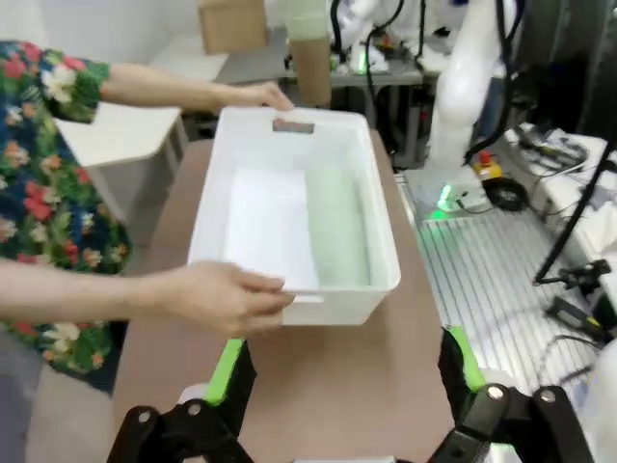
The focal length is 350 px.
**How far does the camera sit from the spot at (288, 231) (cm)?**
roughly 58.7 cm

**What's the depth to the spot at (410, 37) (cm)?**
roughly 223.8 cm

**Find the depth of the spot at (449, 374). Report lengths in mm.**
roughly 116 mm

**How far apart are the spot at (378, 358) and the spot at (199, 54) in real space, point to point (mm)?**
roughly 2297 mm

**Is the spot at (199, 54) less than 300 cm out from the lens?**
yes

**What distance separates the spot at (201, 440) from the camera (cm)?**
roughly 8.0 cm

